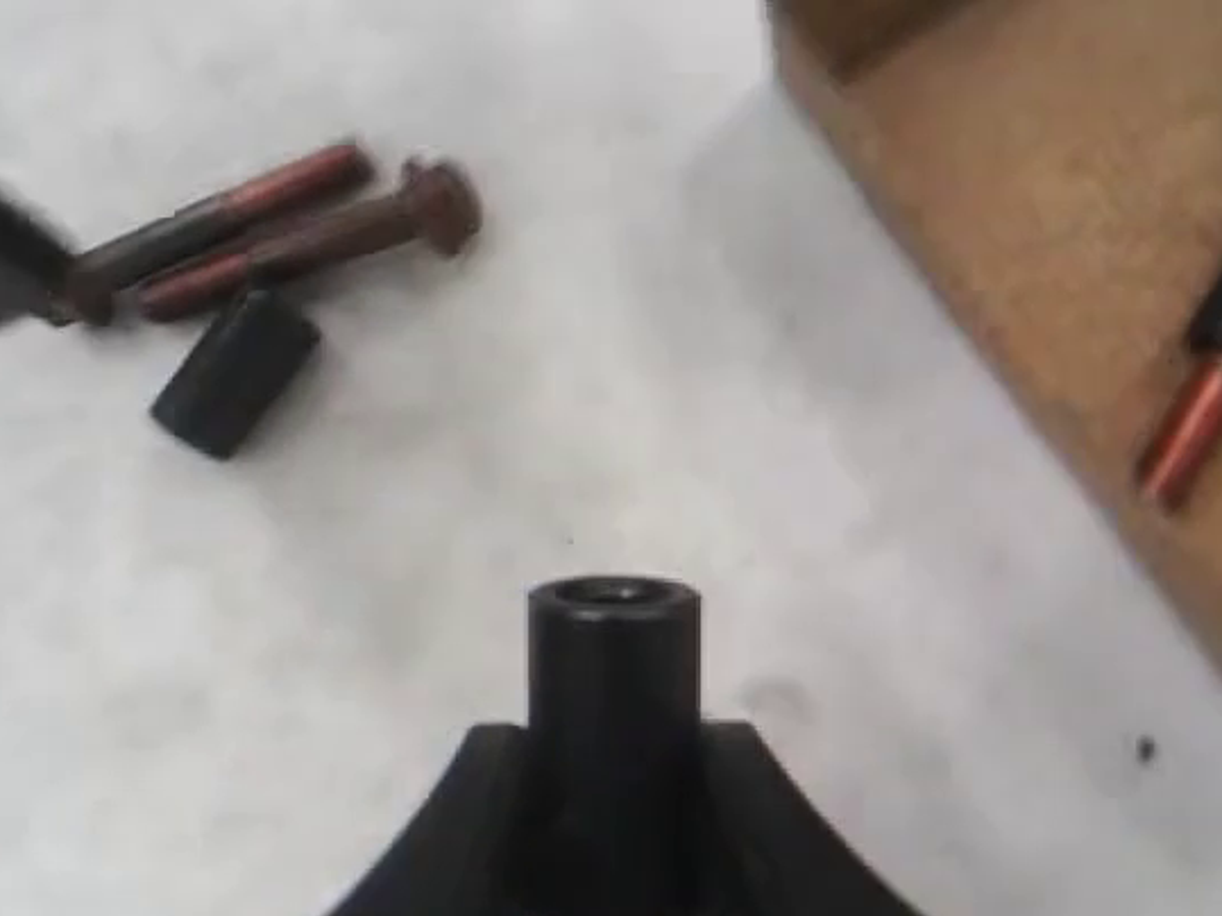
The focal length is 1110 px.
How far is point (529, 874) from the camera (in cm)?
11.0
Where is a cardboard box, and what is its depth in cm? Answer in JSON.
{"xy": [1071, 157], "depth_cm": 21.0}
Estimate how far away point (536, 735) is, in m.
0.11
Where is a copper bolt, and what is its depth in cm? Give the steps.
Pixel: (436, 209)
Opposite edges: (201, 261), (477, 198)
Apparent size = √((477 - 201)² + (261 - 198)²) = 283 px
True size ≈ 5.8 cm
Distance from the camera = focal length · true size / apparent size = 1110 · 5.8 / 283 = 22.7 cm
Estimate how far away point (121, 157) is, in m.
0.25
